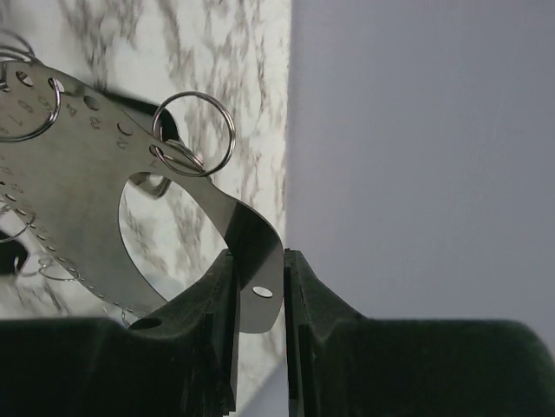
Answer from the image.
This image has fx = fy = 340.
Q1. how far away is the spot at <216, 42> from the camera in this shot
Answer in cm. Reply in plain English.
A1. Along the camera's viewing axis, the spot at <216, 42> is 39.0 cm out.

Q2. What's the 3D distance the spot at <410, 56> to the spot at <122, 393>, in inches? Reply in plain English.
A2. The actual distance between the spot at <410, 56> and the spot at <122, 393> is close to 20.4 in.

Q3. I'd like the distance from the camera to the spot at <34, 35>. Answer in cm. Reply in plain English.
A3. The spot at <34, 35> has a depth from the camera of 23.5 cm.

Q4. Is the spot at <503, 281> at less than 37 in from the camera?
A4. yes

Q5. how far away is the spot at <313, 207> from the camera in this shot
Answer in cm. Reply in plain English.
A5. The distance between the lens and the spot at <313, 207> is 61.0 cm.

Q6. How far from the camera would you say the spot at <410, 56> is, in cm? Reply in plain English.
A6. The spot at <410, 56> has a depth from the camera of 45.9 cm.

